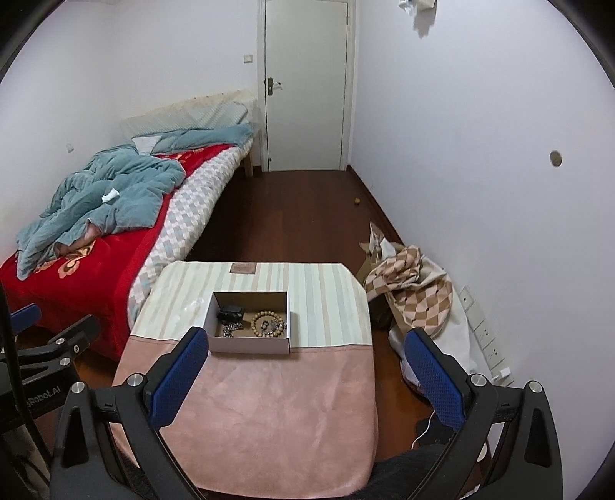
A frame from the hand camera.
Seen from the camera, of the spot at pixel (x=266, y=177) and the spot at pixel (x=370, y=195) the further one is the spot at pixel (x=266, y=177).
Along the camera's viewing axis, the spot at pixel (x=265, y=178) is 2.33 m out.
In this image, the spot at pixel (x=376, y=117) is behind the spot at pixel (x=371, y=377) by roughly 1.11 m.
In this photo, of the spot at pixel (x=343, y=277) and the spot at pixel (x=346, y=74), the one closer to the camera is the spot at pixel (x=343, y=277).
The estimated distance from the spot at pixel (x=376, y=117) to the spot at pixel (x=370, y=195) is 0.67 m.
